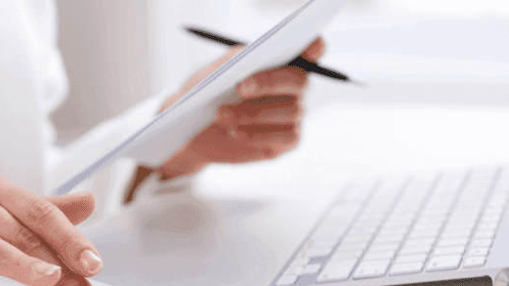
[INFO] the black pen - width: 0.9 centimetres.
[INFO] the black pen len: 13.9 centimetres.
